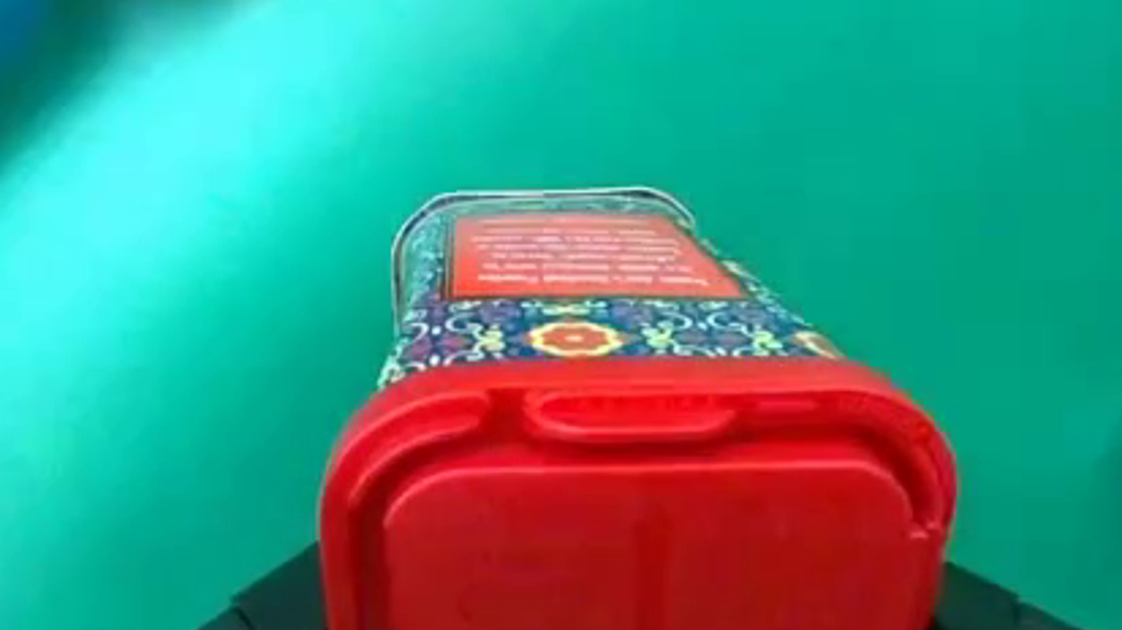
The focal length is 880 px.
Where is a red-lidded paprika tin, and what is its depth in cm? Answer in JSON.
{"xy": [623, 541], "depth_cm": 6.3}
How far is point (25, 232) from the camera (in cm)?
23.1
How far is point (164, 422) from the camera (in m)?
0.25
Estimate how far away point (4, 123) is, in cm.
22.6
